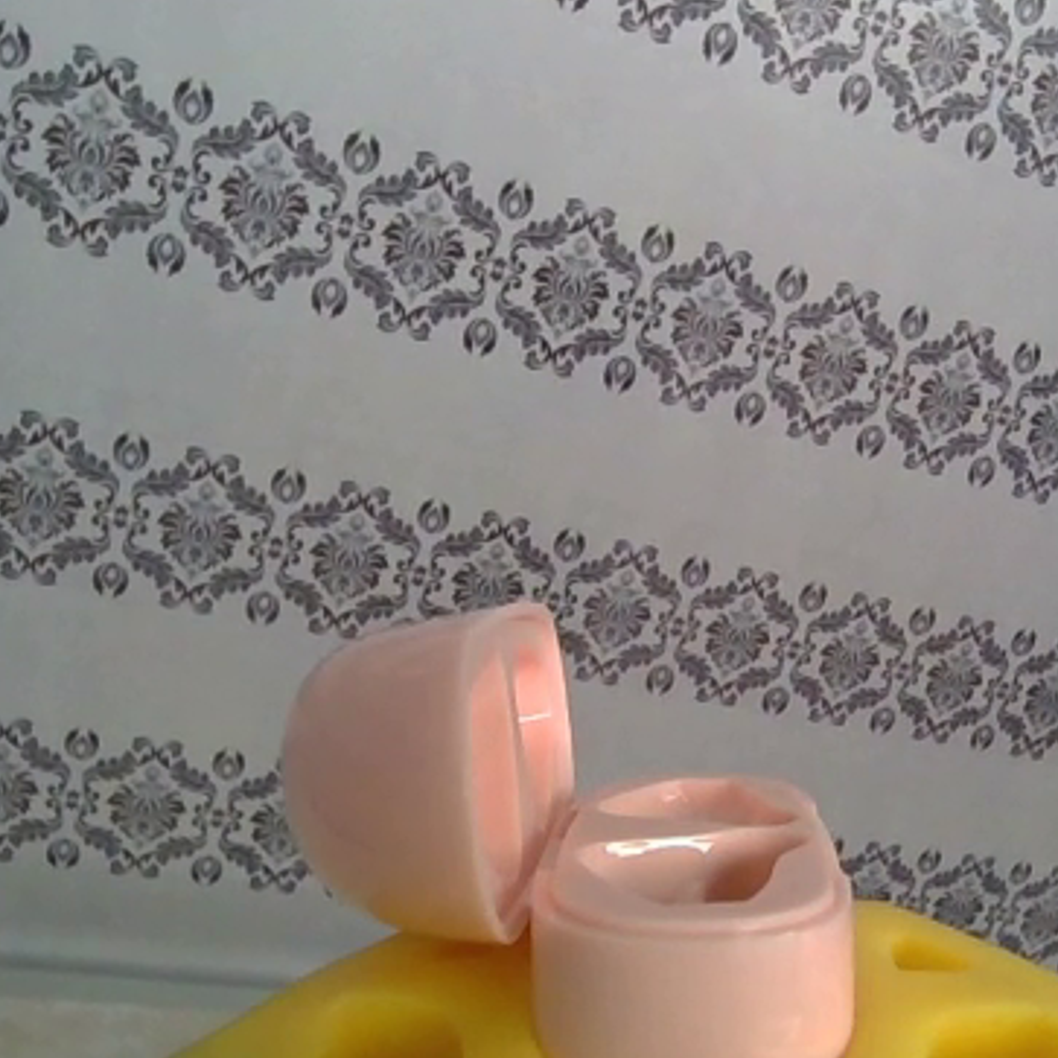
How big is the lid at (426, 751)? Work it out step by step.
True size ≈ 2.0 cm
Opposite edges: (417, 623), (441, 934)
Size in the image = √((441 − 417)² + (934 − 623)²) = 312 px
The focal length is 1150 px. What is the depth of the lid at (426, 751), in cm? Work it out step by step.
Depth = focal length × true size ÷ size in the image = 1150 × 2.0 ÷ 312 = 7.4 cm
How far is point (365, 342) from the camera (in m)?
0.454
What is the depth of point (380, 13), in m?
0.415
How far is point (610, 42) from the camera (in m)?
0.436
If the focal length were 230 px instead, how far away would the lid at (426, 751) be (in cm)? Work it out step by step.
Depth = focal length × true size ÷ size in the image = 230 × 2.0 ÷ 312 = 1.5 cm
